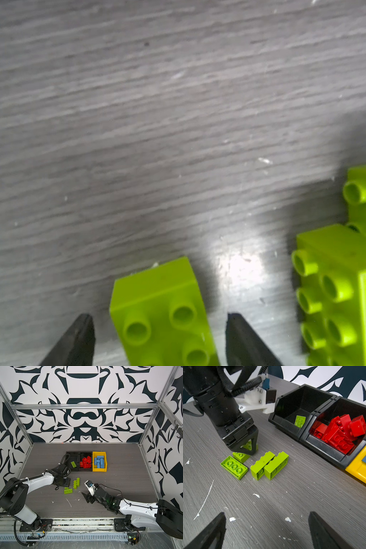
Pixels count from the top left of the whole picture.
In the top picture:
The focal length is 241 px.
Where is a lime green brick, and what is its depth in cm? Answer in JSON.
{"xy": [171, 344], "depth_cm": 8.1}
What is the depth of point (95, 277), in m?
0.100
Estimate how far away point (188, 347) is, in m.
0.079
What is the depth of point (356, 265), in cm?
7.5
